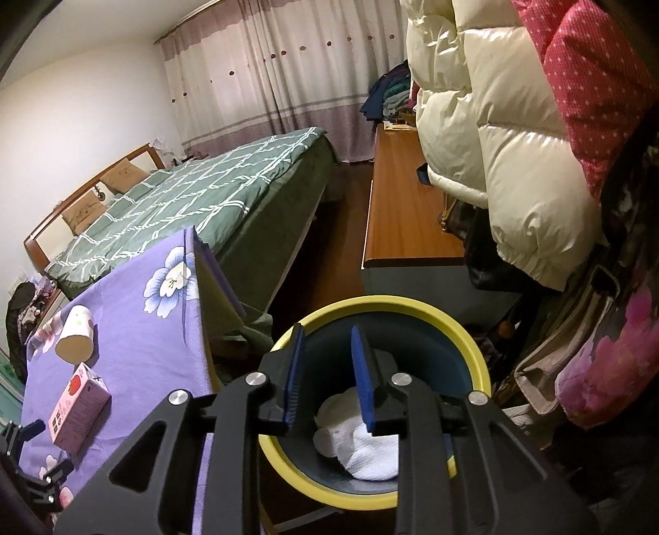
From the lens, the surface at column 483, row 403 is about 6 centimeters away.
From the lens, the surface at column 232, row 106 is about 242 centimeters away.
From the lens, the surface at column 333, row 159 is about 197 centimeters away.
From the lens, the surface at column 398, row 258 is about 53 centimeters away.
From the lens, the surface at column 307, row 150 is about 150 centimeters away.
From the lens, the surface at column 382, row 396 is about 7 centimeters away.
